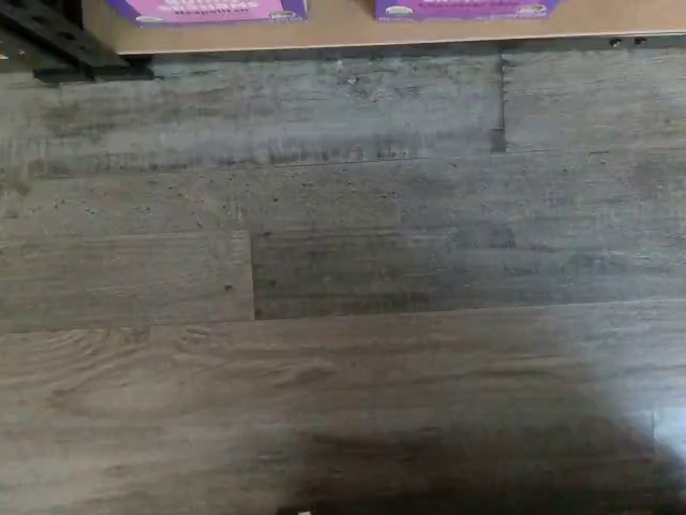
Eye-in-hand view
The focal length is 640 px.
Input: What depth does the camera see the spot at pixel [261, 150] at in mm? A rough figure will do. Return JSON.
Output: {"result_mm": 600}
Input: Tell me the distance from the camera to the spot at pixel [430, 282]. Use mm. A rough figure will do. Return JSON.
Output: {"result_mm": 601}
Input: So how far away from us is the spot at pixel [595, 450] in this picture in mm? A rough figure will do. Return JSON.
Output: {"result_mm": 605}
